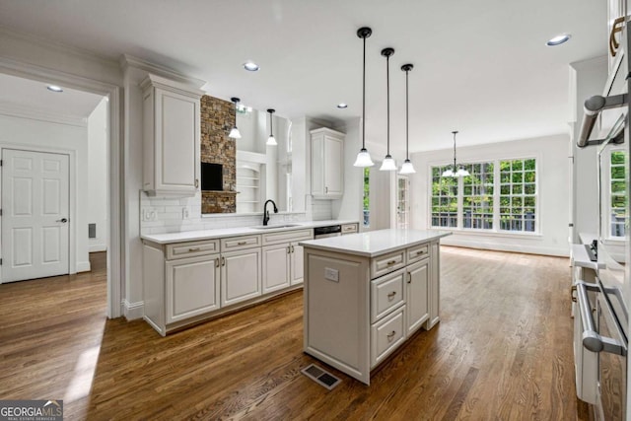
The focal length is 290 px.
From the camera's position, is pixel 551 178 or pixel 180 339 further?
pixel 551 178

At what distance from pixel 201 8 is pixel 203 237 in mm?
1882

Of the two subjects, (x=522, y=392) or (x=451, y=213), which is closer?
(x=522, y=392)

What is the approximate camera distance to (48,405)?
1715 mm

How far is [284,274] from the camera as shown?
3.60m

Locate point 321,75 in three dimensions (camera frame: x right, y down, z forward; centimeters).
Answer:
(7, -153, 326)

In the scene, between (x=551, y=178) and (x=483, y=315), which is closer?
(x=483, y=315)

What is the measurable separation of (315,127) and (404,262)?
333 cm

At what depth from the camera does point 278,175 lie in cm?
695

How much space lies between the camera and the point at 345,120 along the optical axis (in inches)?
196

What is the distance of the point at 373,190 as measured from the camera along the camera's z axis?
7512mm

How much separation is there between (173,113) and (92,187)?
499 centimetres

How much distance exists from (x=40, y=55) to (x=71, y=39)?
306mm

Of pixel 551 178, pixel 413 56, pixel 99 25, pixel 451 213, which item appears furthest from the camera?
pixel 451 213

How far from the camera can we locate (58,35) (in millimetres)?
2443

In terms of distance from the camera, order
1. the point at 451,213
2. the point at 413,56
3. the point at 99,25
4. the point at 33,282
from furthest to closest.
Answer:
the point at 451,213, the point at 33,282, the point at 413,56, the point at 99,25

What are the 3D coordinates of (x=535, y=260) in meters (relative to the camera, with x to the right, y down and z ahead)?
(4.48, 1.02, 5.85)

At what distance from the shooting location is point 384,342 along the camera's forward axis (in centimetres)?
204

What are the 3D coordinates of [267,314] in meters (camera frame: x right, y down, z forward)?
(-0.52, 1.12, 3.11)

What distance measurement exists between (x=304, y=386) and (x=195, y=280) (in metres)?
1.46

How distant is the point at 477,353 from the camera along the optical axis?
232cm

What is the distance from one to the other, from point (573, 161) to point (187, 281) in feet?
13.4

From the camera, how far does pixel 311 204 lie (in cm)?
478
